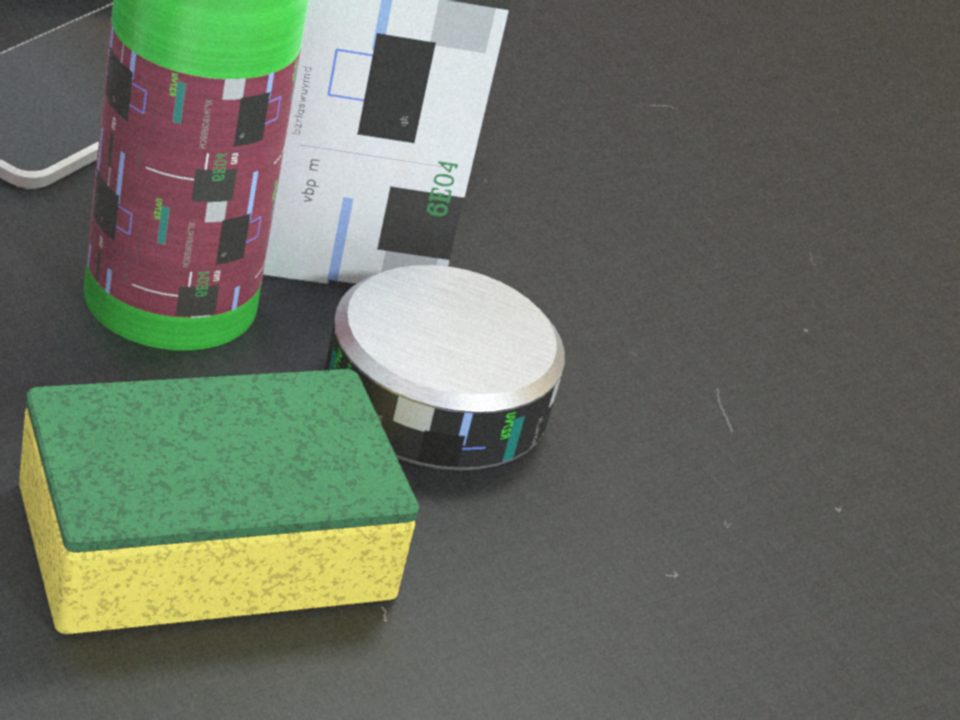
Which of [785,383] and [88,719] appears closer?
[88,719]

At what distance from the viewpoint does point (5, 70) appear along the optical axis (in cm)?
83.5

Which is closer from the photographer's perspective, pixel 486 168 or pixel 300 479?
pixel 300 479

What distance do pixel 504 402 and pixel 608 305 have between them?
133mm

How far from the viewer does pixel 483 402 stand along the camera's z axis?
677mm

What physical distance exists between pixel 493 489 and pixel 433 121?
0.141 m

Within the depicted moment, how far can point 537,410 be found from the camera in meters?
0.695

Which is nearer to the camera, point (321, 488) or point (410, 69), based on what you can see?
point (321, 488)

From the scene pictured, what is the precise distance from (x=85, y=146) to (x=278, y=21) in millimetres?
179

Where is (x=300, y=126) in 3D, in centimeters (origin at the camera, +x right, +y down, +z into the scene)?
(-6.7, -8.7, 72.8)

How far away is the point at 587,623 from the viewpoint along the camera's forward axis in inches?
25.53

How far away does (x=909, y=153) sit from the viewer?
961 mm

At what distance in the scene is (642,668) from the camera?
2.090ft

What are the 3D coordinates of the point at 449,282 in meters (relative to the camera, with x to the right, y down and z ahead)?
(-0.011, -0.029, 0.728)

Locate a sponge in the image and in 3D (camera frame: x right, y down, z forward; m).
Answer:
(211,498), at (-0.082, 0.042, 0.598)

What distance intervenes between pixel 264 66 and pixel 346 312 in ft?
0.313

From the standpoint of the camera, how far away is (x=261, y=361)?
2.377 feet

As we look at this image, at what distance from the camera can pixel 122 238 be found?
69.6cm
